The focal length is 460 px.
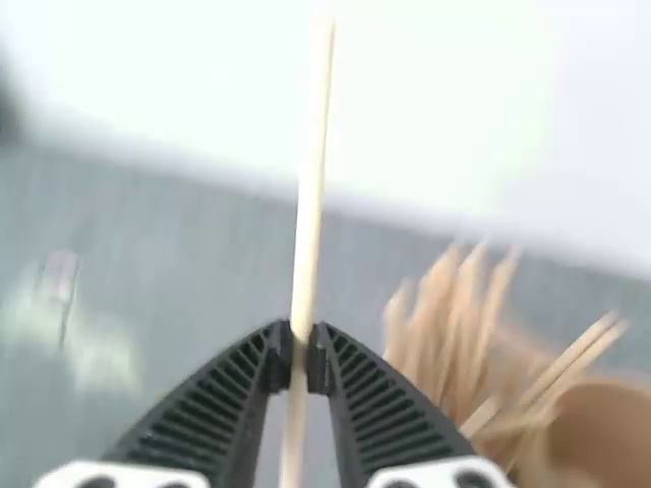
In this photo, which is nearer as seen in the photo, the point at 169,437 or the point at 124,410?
the point at 169,437

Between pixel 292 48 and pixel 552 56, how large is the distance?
203 mm

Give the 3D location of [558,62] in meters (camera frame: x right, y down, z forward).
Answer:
(0.161, -0.132, 0.333)

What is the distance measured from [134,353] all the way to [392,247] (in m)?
0.251

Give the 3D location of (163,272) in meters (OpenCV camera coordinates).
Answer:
(-0.161, 0.027, 0.430)

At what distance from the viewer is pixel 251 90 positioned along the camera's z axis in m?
0.432

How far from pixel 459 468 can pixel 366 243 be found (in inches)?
15.15

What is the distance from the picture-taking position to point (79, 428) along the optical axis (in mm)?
349

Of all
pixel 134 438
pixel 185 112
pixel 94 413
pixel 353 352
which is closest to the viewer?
pixel 134 438

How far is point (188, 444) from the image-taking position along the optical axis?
0.263ft

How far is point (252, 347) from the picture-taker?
0.365ft

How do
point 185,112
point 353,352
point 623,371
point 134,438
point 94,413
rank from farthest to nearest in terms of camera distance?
point 185,112 > point 623,371 > point 94,413 > point 353,352 > point 134,438

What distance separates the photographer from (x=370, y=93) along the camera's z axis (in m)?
0.398

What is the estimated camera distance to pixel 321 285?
42.9cm

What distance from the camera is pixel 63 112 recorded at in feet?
1.718

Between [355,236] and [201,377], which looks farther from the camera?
[355,236]

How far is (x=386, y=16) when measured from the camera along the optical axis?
0.345 m

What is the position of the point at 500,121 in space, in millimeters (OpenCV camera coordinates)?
(137, -102, 382)

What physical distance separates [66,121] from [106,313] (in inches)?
10.47

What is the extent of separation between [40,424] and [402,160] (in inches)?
14.76

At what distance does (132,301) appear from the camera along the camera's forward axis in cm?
41.2

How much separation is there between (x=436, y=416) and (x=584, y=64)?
330 millimetres

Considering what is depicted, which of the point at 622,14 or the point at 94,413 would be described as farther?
the point at 94,413
